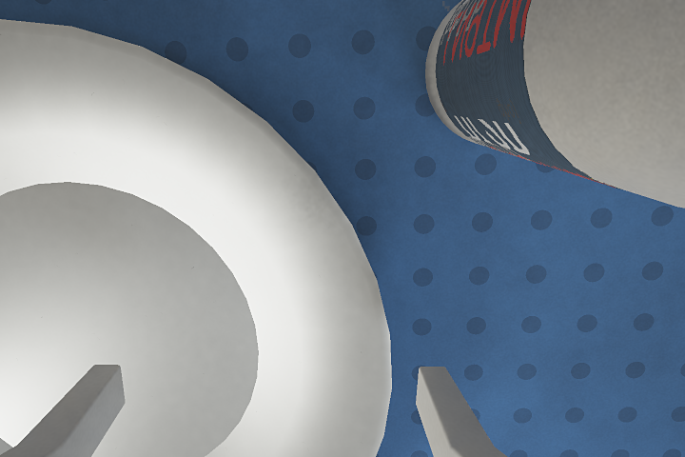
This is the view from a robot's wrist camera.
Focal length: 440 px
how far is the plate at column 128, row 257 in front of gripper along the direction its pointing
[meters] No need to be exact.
0.05 meters
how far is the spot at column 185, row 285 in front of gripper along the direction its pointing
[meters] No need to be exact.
0.05 meters
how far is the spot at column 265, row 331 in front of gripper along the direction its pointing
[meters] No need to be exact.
0.04 meters
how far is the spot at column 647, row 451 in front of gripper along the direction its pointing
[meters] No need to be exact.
0.04 meters
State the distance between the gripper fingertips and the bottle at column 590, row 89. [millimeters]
90 millimeters
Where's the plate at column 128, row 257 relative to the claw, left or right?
Left
